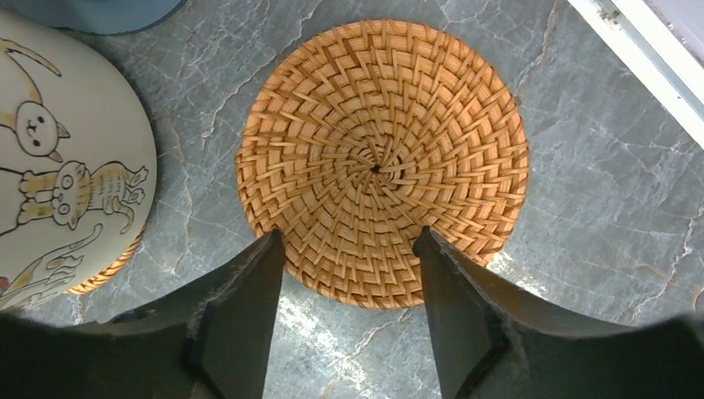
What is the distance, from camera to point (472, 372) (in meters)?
0.085

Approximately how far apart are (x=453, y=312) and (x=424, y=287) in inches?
1.52

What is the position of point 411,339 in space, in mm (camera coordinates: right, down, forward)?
(24, 57, 167)

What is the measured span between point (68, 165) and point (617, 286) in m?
0.190

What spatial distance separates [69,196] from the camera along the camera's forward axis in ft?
0.359

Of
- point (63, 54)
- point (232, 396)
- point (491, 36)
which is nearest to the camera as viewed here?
point (232, 396)

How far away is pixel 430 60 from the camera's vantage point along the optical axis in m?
0.141

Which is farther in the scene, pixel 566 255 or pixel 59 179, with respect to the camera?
pixel 566 255

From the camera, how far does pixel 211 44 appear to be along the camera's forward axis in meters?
0.153

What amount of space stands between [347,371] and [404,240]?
0.208 feet

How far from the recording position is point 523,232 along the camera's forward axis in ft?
0.513

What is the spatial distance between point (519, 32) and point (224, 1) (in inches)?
4.27

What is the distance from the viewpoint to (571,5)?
0.466 feet

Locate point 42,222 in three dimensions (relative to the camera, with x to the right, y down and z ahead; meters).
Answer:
(-0.077, 0.006, 0.102)

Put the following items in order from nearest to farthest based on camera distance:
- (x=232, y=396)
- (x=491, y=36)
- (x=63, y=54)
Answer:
1. (x=232, y=396)
2. (x=63, y=54)
3. (x=491, y=36)

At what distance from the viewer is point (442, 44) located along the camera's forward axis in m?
0.140

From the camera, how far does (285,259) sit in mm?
156

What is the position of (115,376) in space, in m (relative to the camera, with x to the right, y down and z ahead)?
(-0.030, 0.022, 0.052)

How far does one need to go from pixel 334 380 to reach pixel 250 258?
0.287 ft

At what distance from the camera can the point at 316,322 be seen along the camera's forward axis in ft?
0.554

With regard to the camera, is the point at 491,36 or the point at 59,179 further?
the point at 491,36

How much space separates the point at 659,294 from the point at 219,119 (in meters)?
0.183

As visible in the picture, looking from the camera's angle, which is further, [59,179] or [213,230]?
[213,230]
